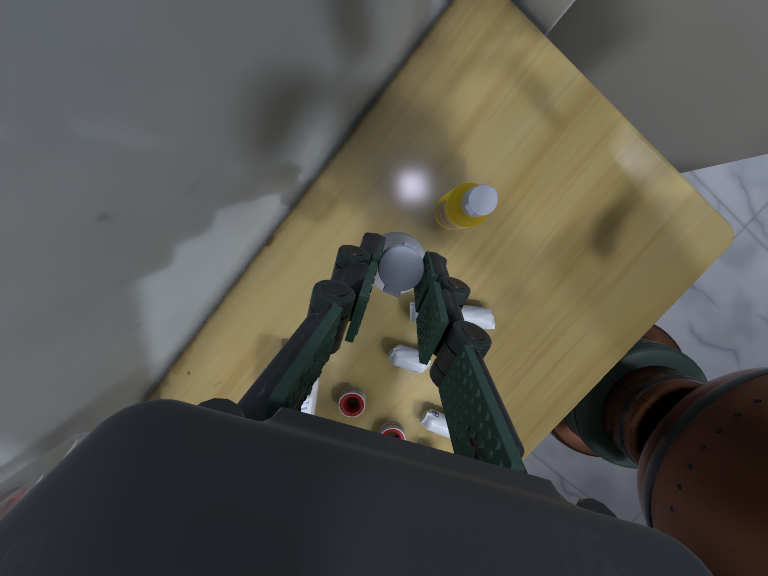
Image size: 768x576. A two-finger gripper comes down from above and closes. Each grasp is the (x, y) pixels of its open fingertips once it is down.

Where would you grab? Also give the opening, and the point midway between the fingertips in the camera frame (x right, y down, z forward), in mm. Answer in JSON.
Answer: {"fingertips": [[331, 396], [373, 401]], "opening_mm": 54, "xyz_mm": [-41, 142, 393]}

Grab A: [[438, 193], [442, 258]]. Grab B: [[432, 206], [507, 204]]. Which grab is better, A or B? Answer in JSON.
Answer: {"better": "B", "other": "slips"}

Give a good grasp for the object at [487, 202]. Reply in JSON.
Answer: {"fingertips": [[458, 176], [477, 233]]}

